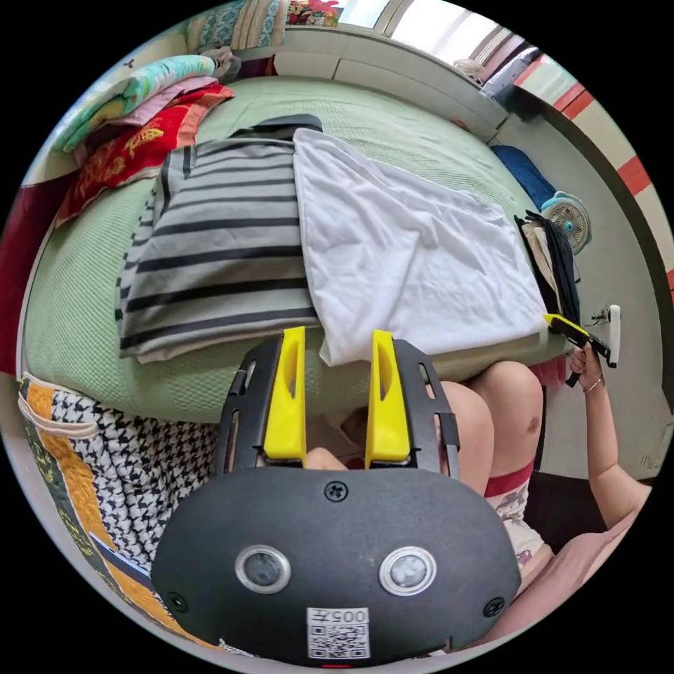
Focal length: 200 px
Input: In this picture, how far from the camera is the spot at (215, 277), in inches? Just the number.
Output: 6.7
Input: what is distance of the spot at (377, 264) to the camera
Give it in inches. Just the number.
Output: 9.3
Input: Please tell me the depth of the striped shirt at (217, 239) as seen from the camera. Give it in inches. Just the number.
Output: 6.5
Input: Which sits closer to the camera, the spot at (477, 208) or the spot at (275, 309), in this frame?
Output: spot at (275, 309)
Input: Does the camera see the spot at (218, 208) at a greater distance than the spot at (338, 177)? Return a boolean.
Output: False
